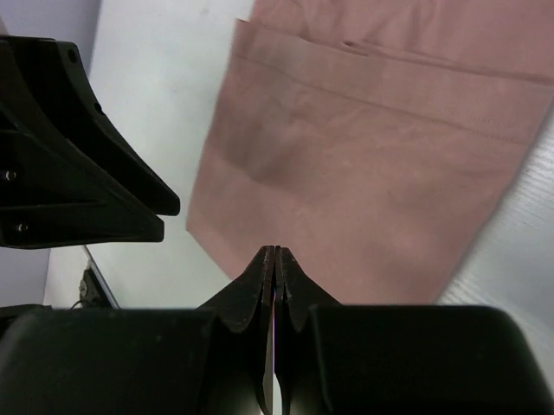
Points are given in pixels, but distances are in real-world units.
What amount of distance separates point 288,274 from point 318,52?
0.208m

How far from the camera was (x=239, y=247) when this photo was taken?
0.319m

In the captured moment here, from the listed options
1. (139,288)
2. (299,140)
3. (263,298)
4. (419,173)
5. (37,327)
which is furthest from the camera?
(139,288)

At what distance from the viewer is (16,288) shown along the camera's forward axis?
0.725 meters

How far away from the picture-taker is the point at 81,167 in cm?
18.0

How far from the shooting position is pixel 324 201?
0.832ft

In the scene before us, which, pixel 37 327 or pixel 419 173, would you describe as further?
pixel 419 173

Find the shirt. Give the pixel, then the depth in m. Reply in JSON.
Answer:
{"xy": [363, 173], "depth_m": 0.231}

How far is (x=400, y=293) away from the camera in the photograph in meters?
0.217

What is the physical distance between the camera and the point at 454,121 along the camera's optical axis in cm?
19.4

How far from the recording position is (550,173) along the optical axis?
0.169 m

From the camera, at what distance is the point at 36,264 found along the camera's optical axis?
726 mm

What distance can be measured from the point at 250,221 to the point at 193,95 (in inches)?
6.65

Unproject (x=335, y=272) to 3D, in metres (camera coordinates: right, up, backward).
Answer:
(0.045, -0.049, -0.249)

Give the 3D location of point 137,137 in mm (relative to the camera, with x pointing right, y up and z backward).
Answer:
(-187, 94, -466)

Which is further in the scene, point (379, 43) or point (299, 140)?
point (299, 140)

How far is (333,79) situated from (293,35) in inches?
2.44

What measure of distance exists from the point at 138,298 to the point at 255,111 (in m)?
0.317
